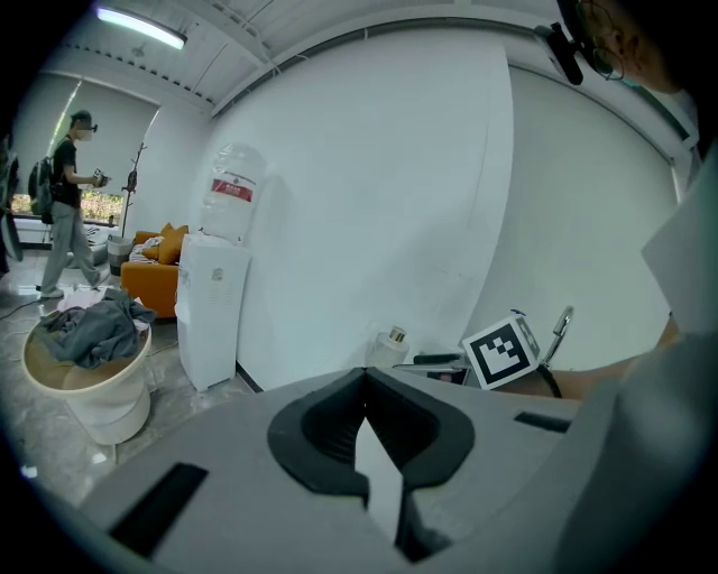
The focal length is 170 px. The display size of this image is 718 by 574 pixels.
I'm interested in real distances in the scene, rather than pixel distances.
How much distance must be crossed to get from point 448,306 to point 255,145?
1569 mm

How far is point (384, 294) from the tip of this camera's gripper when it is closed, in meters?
0.430

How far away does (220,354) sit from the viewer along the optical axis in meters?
0.784

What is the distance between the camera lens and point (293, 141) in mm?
736

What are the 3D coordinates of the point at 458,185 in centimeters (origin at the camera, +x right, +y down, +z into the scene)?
(30.3, -31.0, 43.5)

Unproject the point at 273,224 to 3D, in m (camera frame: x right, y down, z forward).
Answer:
(-0.428, -0.304, 0.760)

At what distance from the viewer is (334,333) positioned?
0.609 metres

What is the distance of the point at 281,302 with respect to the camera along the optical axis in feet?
2.385

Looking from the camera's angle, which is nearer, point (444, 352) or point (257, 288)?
point (444, 352)

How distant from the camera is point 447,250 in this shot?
1.497 ft

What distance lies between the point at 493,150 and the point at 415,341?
0.675 meters

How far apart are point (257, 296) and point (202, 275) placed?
0.942 ft

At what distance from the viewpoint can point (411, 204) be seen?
49.7 centimetres

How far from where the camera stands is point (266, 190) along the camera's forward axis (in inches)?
31.50

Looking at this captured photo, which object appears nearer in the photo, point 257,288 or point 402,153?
point 402,153

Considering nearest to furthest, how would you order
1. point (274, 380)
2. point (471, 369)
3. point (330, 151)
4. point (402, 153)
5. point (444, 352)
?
1. point (471, 369)
2. point (444, 352)
3. point (402, 153)
4. point (330, 151)
5. point (274, 380)

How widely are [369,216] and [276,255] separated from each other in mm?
472

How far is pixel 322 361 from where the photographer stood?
0.633 m

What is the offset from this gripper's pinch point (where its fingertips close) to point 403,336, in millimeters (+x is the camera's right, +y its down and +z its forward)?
(74, 43, 198)

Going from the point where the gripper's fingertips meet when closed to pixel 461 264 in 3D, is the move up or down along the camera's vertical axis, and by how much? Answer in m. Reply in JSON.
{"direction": "up", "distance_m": 0.116}

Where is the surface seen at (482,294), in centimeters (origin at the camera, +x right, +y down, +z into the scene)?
(45.1, 3.1, 54.2)

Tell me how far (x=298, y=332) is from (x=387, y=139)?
85.5cm

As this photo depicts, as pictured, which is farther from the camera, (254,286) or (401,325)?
(254,286)

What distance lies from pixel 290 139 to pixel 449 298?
1133 mm

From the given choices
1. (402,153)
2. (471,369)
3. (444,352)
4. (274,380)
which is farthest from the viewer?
(274,380)

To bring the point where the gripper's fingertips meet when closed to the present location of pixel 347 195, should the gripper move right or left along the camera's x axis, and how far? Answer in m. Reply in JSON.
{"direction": "left", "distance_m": 0.055}

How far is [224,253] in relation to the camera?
0.670 meters
